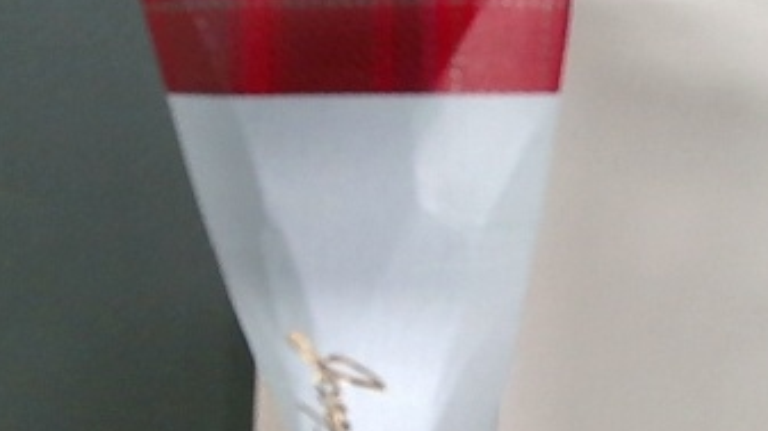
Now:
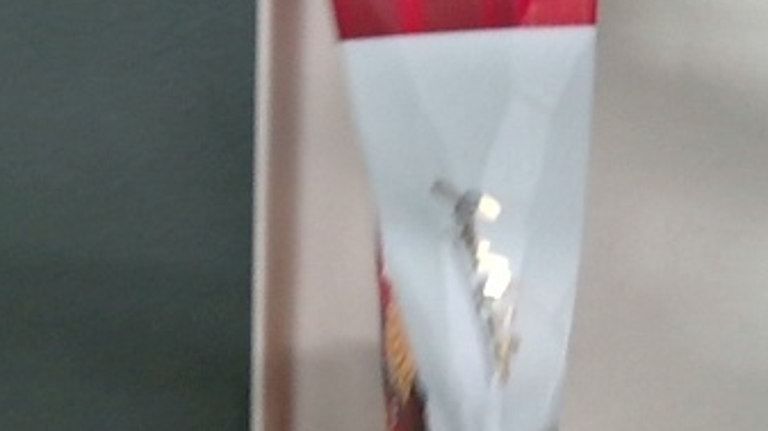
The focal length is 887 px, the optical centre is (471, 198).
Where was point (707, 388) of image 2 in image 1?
[630, 305]
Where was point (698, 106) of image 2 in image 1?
[623, 72]
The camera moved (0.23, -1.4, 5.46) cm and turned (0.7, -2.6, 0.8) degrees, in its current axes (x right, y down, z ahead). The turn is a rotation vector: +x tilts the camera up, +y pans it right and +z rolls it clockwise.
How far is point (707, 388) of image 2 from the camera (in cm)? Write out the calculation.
In image 1: (630, 305)
Lens distortion: small
With the camera's turn undone = (630, 305) rotated by (-0.7, 2.6, -0.8) degrees = (674, 315)
Shift in y = 315 - 388 = -73 px
Pixels from centre = 315 - 198 = 117 px
Depth = (focal length × move down - pixels from centre × move ahead) / shift = (887 × (-1.4) - 117 × 5.46) / (-73) = (-1241.8 - 638.82) / (-73) = -1880.62 / (-73) = 25.8 cm
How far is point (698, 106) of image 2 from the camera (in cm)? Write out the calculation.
In image 1: (623, 72)
Lens distortion: small
With the camera's turn undone = (623, 72) rotated by (-0.7, 2.6, -0.8) degrees = (663, 80)
Shift in x = 663 - 698 = -35 px
Pixels from centre = 663 - 471 = 192 px
Depth = (focal length × move right - pixels from centre × move ahead) / shift = (887 × 0.23 - 192 × 5.46) / (-35) = (204.01 - 1048.32) / (-35) = -844.31 / (-35) = 24.1 cm
